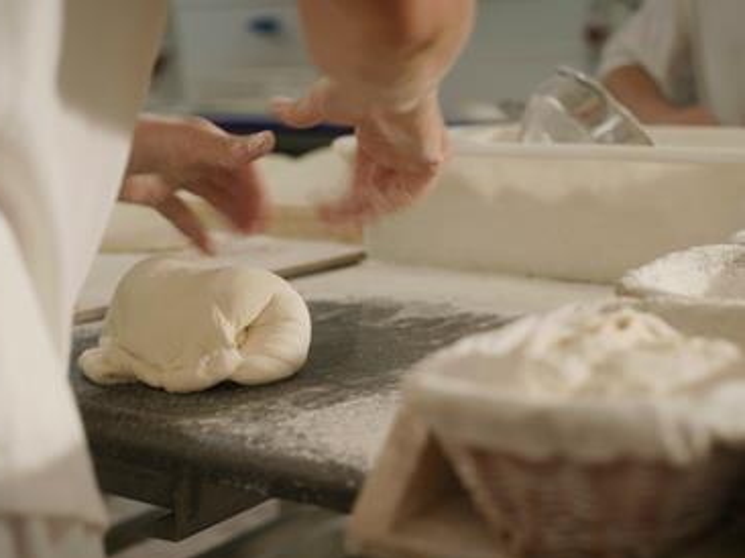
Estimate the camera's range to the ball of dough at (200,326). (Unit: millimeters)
Approx. 1877 millimeters.
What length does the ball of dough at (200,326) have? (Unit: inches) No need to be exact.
Approx. 9 inches.
